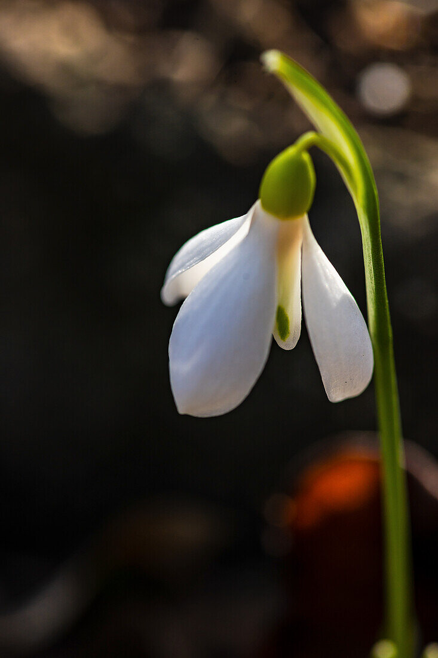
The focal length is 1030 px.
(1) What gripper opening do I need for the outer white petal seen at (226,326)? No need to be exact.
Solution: 11 mm
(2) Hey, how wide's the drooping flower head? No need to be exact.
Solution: 25 mm
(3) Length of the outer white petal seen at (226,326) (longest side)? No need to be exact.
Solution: 24 mm
